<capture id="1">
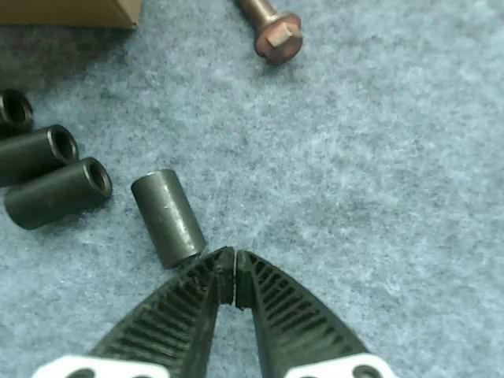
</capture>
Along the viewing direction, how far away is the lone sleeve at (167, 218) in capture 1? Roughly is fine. ~0.13 m
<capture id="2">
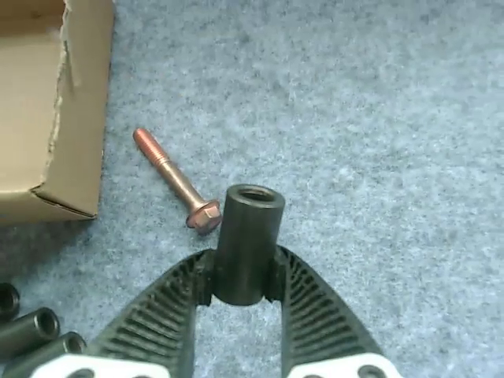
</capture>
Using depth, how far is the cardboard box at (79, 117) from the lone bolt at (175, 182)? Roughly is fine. ~0.06 m
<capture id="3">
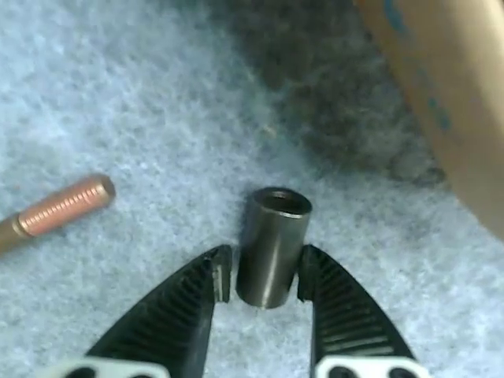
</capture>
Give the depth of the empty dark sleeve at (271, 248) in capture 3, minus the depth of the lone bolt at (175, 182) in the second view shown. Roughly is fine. -0.09 m
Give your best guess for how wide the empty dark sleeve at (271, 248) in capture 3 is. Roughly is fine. ~0.02 m
